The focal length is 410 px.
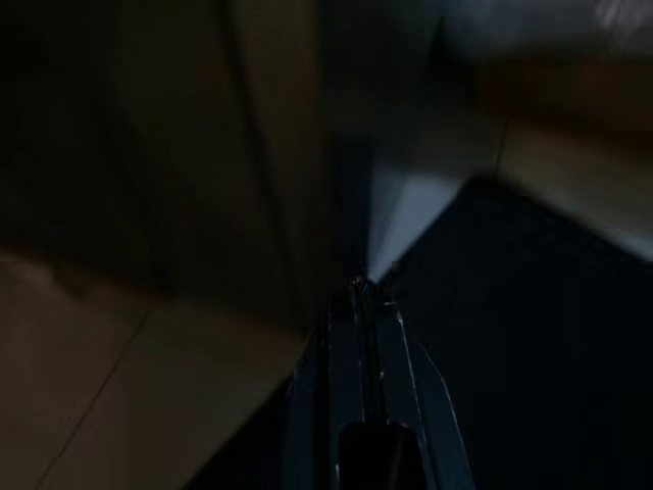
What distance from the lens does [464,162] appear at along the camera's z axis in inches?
36.40

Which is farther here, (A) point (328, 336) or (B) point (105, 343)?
(B) point (105, 343)

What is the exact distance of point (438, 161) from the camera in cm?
92.8

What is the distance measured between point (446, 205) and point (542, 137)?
0.321 metres

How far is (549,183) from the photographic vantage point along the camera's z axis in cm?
88.9

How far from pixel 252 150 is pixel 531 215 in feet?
2.311

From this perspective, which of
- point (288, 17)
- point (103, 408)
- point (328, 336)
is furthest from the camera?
point (103, 408)

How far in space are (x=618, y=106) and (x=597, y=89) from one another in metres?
0.060

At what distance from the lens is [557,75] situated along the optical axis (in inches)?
32.38

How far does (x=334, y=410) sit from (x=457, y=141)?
3.233 feet

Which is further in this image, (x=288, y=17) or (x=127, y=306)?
(x=127, y=306)

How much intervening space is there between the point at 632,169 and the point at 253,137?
938 millimetres

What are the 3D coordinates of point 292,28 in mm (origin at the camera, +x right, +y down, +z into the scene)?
(-17, -131, 236)

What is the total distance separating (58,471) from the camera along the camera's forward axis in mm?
704

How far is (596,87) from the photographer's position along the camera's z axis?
805 millimetres

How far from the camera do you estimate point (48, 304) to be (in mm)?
851

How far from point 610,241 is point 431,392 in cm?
94.1

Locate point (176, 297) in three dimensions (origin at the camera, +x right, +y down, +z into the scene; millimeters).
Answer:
(-303, 98, 846)

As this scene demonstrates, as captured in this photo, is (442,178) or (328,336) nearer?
(328,336)

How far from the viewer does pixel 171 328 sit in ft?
2.688

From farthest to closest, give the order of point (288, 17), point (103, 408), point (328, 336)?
point (103, 408)
point (288, 17)
point (328, 336)

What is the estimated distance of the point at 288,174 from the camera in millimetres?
369

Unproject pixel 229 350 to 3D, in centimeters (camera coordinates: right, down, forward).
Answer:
(-18.1, 19.6, 79.6)
